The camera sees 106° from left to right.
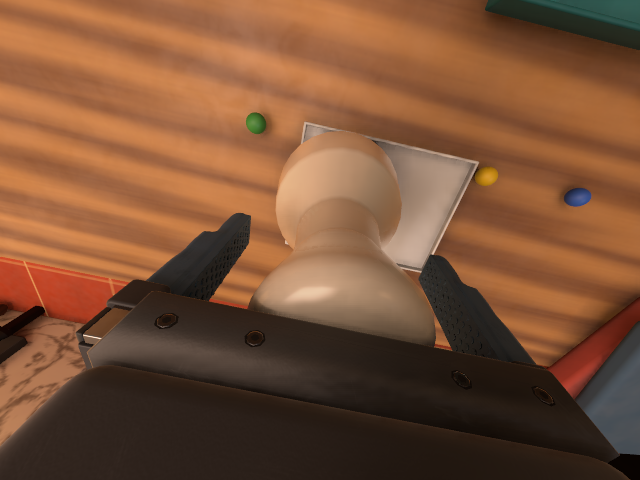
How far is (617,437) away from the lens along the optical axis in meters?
0.358

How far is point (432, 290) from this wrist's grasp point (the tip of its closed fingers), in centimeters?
5.9

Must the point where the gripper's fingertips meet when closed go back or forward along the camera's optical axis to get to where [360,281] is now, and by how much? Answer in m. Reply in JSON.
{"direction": "back", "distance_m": 0.089}

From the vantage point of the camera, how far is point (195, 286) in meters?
0.090

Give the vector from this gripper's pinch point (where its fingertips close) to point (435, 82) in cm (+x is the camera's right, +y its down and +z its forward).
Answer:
(9.5, -15.1, 7.2)

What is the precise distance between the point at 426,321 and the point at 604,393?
46.3 cm

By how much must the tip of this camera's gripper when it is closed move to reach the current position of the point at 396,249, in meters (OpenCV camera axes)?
(0.084, 0.007, 0.150)

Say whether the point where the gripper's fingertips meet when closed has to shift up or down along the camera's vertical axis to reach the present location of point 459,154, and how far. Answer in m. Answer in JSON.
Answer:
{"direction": "up", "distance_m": 0.094}

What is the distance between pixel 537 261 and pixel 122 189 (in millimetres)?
516

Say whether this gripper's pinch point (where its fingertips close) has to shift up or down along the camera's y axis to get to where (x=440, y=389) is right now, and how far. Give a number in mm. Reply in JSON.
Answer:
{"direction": "down", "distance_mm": 29}

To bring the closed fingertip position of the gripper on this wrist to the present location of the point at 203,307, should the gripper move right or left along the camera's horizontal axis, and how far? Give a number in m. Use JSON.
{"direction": "left", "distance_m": 0.041}

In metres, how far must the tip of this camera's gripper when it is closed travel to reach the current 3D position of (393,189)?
0.055

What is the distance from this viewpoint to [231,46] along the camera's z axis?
8.74 inches

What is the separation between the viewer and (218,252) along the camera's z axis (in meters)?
0.106

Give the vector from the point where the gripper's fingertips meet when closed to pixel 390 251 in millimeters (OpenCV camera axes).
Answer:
(77, 9, 151)

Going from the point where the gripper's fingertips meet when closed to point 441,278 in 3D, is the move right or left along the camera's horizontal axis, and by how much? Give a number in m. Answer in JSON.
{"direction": "right", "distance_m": 0.054}

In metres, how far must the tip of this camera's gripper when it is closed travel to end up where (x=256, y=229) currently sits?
0.180

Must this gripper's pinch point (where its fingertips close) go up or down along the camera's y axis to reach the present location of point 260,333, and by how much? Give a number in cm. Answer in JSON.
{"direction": "down", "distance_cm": 1.7}

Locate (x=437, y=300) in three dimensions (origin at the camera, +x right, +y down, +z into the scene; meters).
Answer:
(0.063, 0.032, 0.129)

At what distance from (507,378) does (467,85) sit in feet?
0.842
